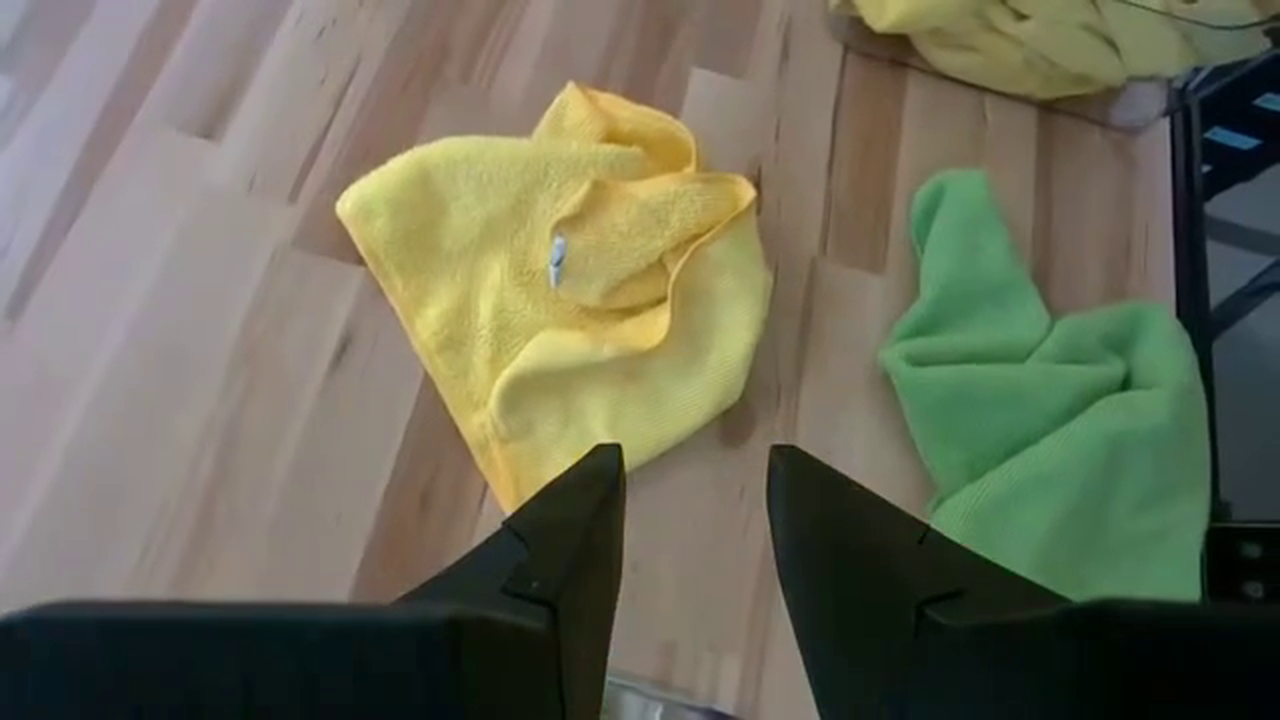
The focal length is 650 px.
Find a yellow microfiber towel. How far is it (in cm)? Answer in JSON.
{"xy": [603, 359], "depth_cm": 30.1}
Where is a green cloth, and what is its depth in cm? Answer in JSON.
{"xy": [1051, 401], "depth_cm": 30.8}
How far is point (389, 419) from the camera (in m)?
0.301
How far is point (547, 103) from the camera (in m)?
0.361
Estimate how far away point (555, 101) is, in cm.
34.4
